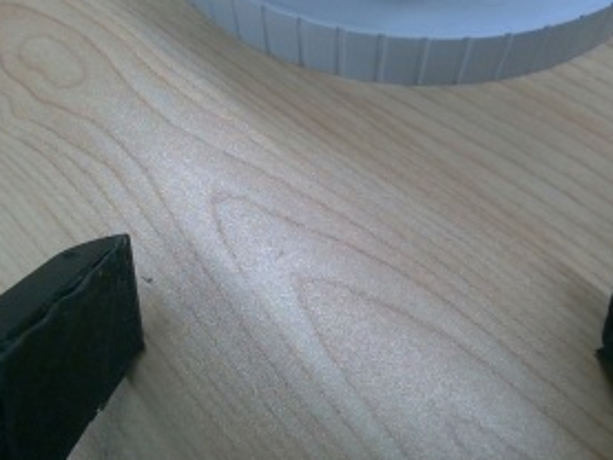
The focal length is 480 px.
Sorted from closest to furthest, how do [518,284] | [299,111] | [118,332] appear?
[118,332]
[518,284]
[299,111]

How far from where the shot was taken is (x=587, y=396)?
0.288 ft

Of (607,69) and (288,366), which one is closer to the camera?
(288,366)

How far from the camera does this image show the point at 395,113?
11.9cm

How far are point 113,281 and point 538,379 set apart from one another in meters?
0.08

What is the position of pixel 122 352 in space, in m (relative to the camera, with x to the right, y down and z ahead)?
(-0.030, 0.020, 0.080)

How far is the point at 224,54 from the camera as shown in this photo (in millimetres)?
131

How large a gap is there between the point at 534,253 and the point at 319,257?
4.6 cm

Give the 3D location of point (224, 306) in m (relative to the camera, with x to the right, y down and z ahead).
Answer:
(-0.017, 0.016, 0.099)

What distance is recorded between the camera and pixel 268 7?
0.12 metres

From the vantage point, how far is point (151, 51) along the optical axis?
0.13 meters

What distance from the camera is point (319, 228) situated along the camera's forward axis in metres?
0.11

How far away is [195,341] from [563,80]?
0.11 metres

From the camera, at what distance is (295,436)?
0.09m

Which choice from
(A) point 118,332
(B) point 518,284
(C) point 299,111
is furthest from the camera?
(C) point 299,111

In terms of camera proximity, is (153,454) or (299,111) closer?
(153,454)

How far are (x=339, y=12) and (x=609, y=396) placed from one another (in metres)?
0.10

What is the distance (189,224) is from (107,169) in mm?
26

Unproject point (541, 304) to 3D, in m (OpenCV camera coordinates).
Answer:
(0.048, 0.015, 0.096)

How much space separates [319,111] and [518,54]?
5.1cm

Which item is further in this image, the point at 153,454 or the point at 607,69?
the point at 607,69

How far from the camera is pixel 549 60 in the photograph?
121 mm

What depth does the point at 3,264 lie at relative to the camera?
0.11 metres
